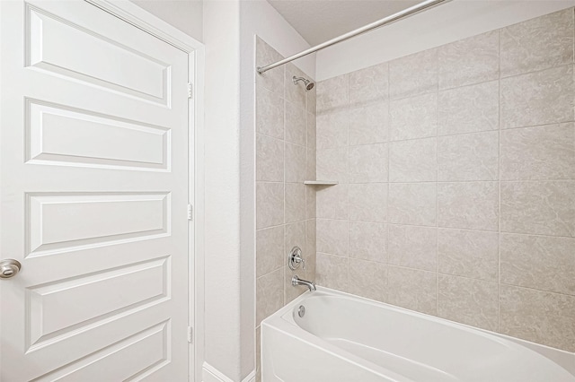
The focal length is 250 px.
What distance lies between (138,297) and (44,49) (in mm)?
1146

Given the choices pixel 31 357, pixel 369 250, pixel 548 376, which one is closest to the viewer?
pixel 31 357

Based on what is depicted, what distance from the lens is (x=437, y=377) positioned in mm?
1481

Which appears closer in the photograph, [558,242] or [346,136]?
[558,242]

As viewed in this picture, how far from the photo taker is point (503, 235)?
4.61 ft

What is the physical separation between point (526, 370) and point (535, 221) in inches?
29.6

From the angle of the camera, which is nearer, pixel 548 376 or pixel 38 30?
pixel 38 30

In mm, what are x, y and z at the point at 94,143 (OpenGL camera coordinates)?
(-851, 212, -1120)

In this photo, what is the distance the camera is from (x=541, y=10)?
4.33 feet

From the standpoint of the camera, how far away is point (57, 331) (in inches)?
40.8

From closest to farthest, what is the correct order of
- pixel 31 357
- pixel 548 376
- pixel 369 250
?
pixel 31 357 → pixel 548 376 → pixel 369 250

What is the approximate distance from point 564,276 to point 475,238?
1.28ft

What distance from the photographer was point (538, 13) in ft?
4.36

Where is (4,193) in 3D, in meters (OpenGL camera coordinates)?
(-1.02, -0.01, -0.92)

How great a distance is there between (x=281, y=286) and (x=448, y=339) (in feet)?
3.44

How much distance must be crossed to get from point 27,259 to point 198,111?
103 cm

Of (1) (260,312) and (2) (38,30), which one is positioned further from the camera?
(1) (260,312)

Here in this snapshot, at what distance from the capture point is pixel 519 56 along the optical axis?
1373 millimetres

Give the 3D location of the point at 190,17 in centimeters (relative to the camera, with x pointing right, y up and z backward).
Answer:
(-57, 101, -148)

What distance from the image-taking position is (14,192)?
936 millimetres

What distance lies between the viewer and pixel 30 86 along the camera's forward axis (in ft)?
3.15

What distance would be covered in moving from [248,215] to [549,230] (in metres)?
1.57

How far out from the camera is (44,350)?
39.4 inches
